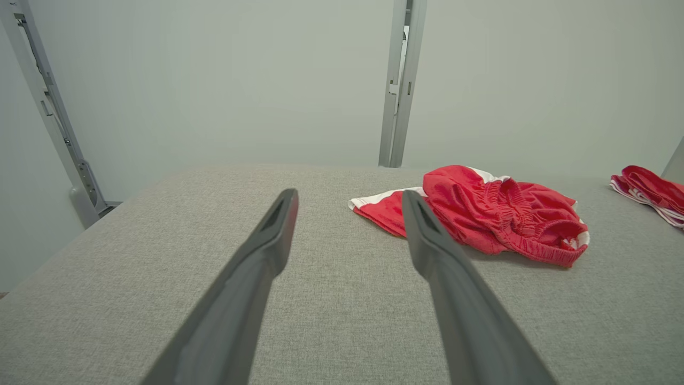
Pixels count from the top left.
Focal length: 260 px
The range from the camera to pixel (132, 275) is 26.6 centimeters.
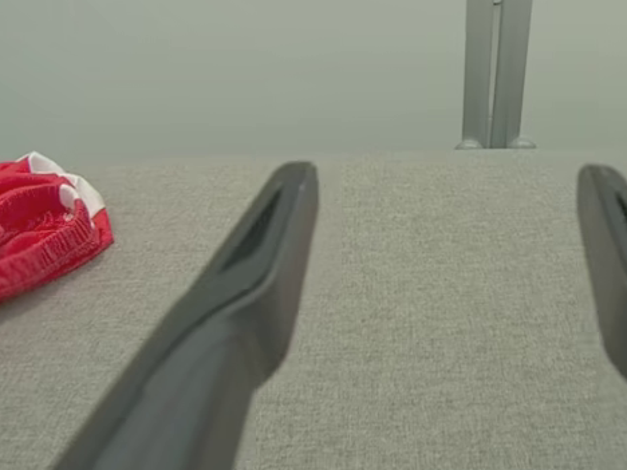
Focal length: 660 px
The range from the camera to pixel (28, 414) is 31.1 centimeters.
